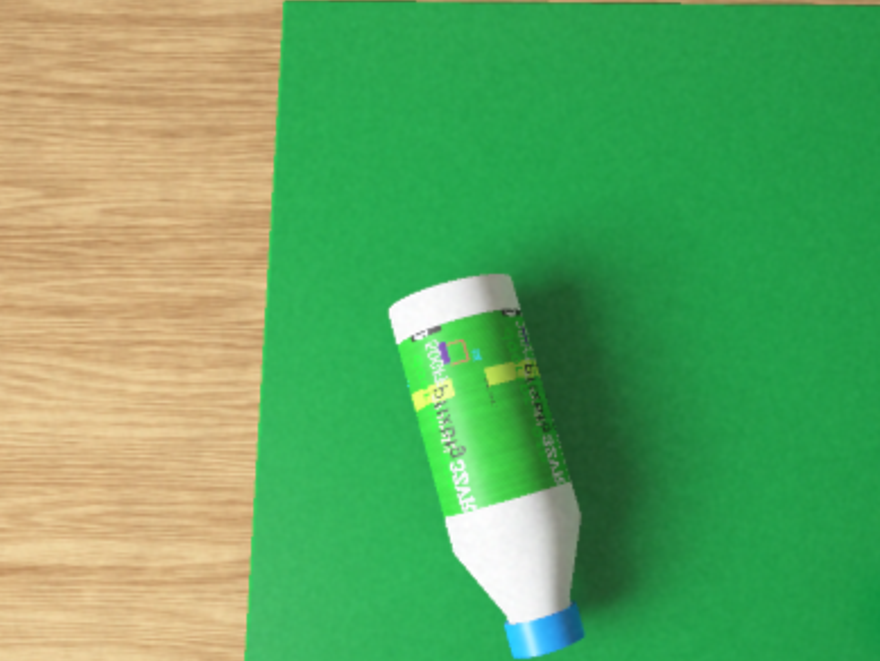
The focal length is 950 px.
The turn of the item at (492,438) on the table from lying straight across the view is 75 degrees.
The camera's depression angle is 80 degrees.
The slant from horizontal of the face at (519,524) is 5 degrees.
